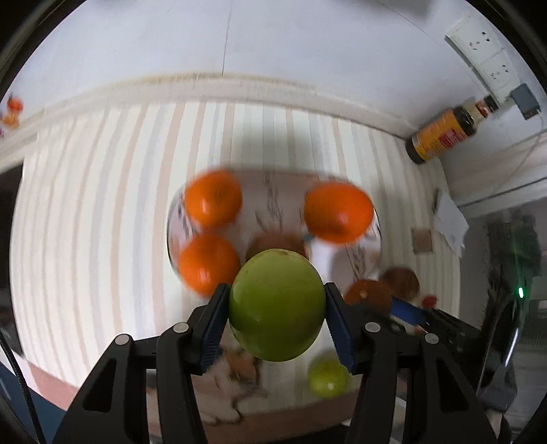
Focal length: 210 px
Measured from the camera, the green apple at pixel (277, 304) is 4 in away.
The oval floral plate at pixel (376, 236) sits 11 in from the camera.
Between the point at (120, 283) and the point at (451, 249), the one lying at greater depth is the point at (451, 249).
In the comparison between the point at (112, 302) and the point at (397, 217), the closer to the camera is the point at (112, 302).
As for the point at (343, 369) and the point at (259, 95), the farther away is the point at (259, 95).
